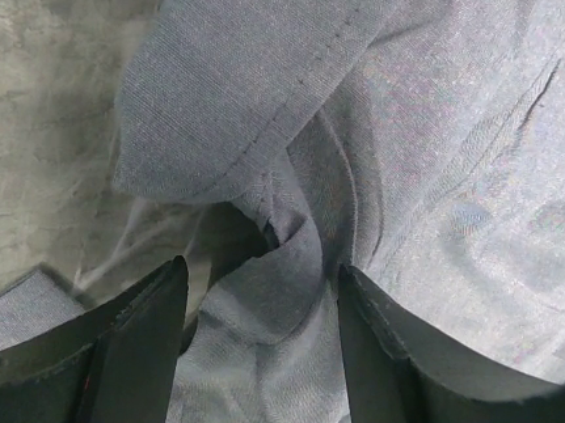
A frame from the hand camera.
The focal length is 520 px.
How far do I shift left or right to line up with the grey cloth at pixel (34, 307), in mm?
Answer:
left 64 millimeters
